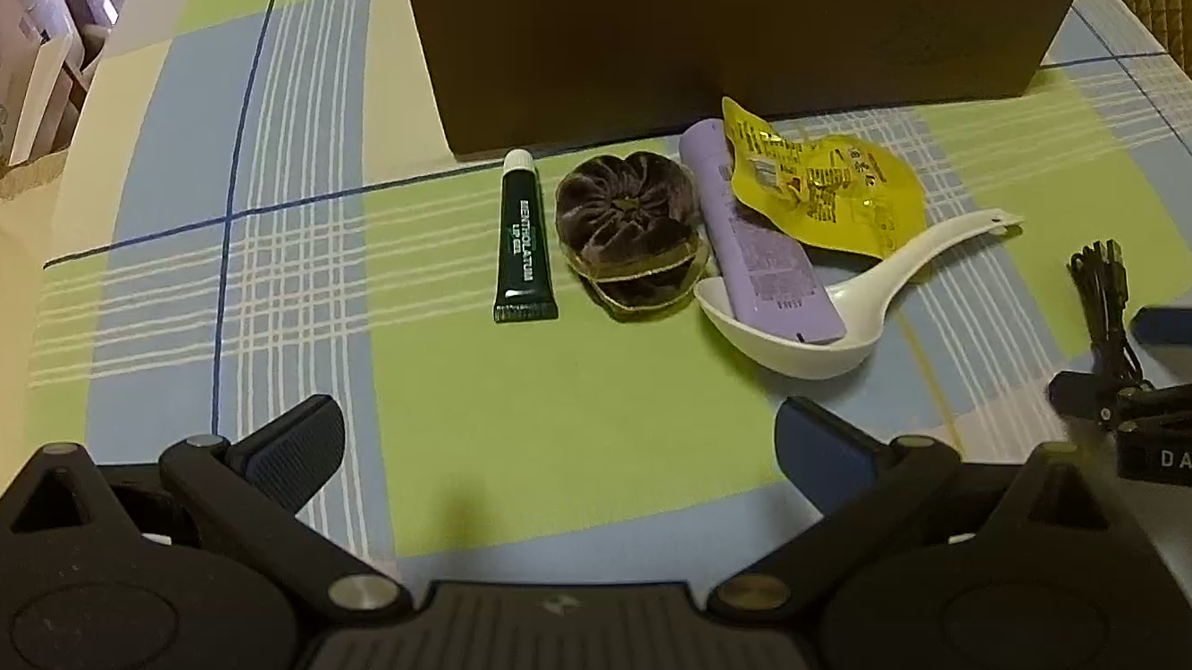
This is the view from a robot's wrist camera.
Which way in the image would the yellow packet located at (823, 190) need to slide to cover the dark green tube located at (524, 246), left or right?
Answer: left
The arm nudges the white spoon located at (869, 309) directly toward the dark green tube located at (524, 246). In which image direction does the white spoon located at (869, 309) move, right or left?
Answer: left
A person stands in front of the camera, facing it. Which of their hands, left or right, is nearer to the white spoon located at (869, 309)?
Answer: left
